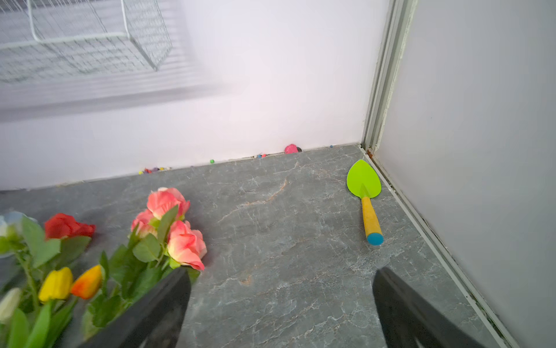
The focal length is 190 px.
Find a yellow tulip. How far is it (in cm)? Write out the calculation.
Position in the image: (56, 285)
Endpoints: (53, 270), (57, 299)
Size in the image = sqrt((57 - 53)^2 + (299 - 270)^2) = 29 px
Real size: about 4.6 cm
Depth = focal length * real size / size in the image = 190 * 4.6 / 29 = 30.1 cm
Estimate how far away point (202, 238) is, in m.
0.342
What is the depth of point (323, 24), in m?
0.391
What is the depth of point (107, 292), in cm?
31.5
